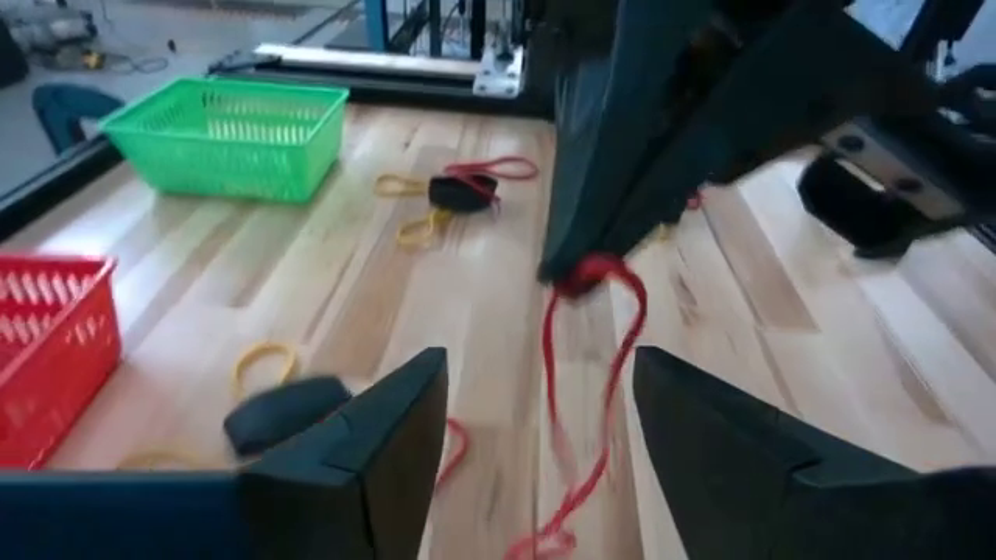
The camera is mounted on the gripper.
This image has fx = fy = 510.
vertical fingertip jog to the green basket near [271, 154] in wrist frame: Up 2 centimeters.
sideways alignment to the red basket near [59, 339]: Left 20 centimeters.
tool tip to the red basket near [59, 339] along axis: 10 centimeters.
L/R of the green basket near [271, 154] w.r.t. gripper: Left.
fingers to the green basket near [271, 154] forward along the tool axis: 27 centimeters.
